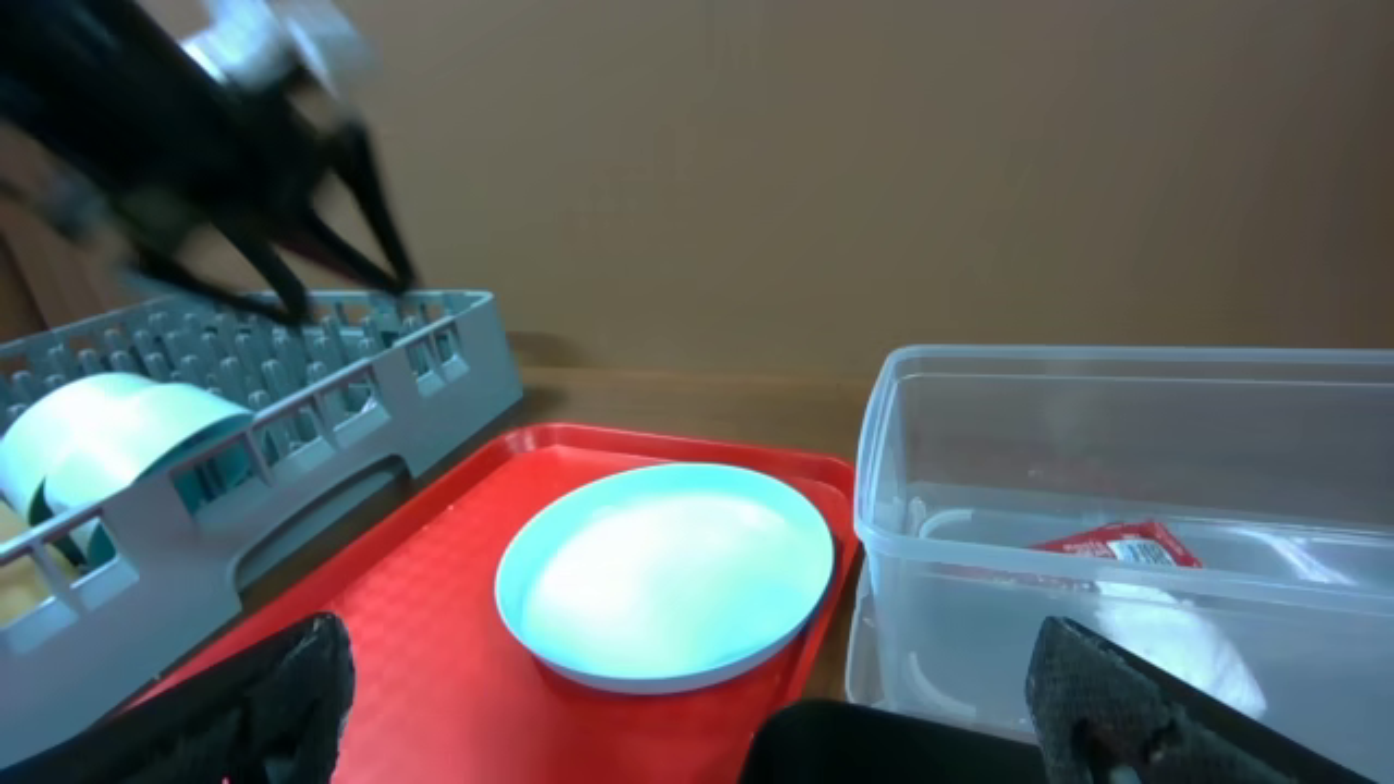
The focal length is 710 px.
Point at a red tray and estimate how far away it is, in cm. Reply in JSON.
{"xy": [467, 715], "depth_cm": 32.6}
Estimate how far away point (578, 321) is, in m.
0.694
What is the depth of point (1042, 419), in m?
0.383
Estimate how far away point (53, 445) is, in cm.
39.8
